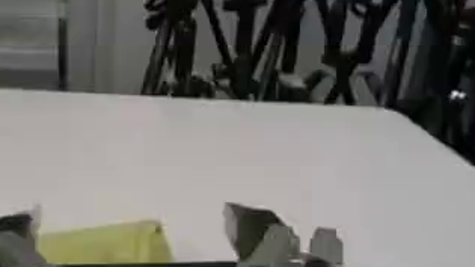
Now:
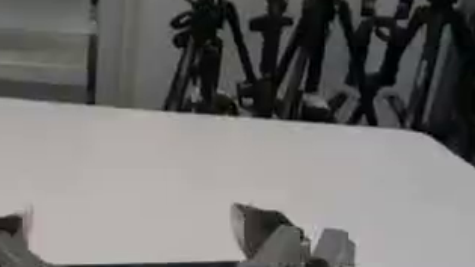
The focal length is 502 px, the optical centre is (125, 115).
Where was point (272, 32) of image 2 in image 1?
[246, 12]
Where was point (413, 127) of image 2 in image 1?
[389, 105]
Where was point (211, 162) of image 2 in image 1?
[176, 146]
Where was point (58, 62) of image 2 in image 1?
[28, 48]
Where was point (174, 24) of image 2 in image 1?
[149, 7]
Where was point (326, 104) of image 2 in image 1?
[303, 84]
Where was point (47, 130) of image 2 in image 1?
[8, 119]
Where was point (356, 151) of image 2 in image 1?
[325, 131]
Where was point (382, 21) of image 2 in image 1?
out of view
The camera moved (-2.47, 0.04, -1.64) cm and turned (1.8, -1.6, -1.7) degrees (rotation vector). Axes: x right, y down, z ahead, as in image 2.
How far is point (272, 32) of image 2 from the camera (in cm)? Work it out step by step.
In image 1: (246, 12)
Lens distortion: small
With the camera's turn undone = (246, 12) rotated by (-1.8, 1.6, 1.7) degrees = (263, 31)
Parallax in x = 263 - 272 = -9 px, too small to triangulate
Estimated depth ≈ 113.6 cm
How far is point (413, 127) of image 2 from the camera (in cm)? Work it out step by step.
In image 1: (389, 105)
Lens distortion: small
With the camera's turn undone = (389, 105) rotated by (-1.8, 1.6, 1.7) degrees = (407, 129)
Parallax in x = 407 - 413 = -6 px, too small to triangulate
Estimated depth ≈ 111.4 cm
